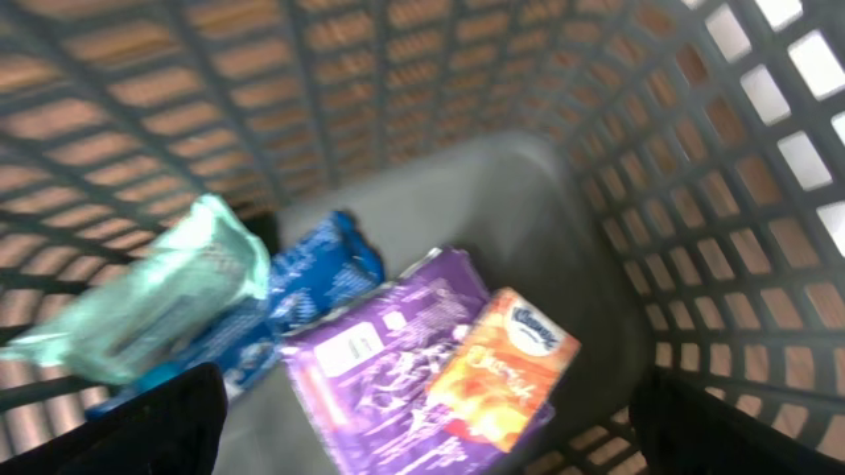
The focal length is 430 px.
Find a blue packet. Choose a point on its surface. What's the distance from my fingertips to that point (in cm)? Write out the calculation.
Where the fingertips would meet: at (421, 389), depth ≈ 9.5 cm
Blue packet: at (326, 271), depth ≈ 28.5 cm
Ahead = object depth - fingertip depth = 28.5 - 9.5 = 19.0 cm
Right of the fingertips ≈ -6.5 cm
Down from the fingertips ≈ -1.2 cm
Distance = √(ahead² + right² + down²) = √(19.0² + (-6.5)² + (-1.2)²) = 20.1 cm
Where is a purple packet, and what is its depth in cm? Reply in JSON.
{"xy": [365, 360], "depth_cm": 24.9}
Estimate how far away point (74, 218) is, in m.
0.209
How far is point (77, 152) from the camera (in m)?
0.171
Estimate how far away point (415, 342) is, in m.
0.254
